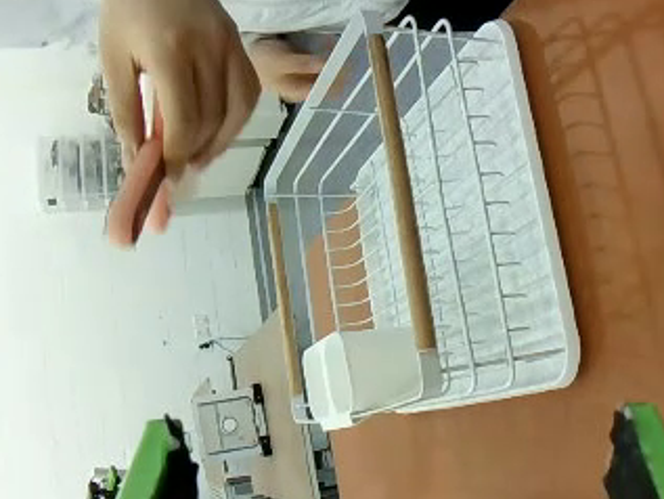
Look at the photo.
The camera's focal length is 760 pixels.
What's the depth to point x=363, y=355?
(a) 65.7 cm
(b) 36.6 cm
(a)
What's the depth to point x=658, y=393?
(a) 47.3 cm
(b) 73.3 cm
(a)
What's the depth to point x=375, y=443?
(a) 64.4 cm
(b) 174.4 cm
(c) 106.0 cm
(c)
What's the depth to point x=91, y=328?
(a) 242.8 cm
(b) 500.8 cm
(b)
What's the depth to point x=45, y=428?
(a) 471.3 cm
(b) 318.9 cm
(c) 215.8 cm
(a)
What's the depth to point x=447, y=309?
(a) 253.5 cm
(b) 141.8 cm
(c) 79.3 cm
(d) 453.2 cm
(c)
60 cm — is point x=348, y=281 closer than that to the camera?
(a) Yes
(b) No
(b)
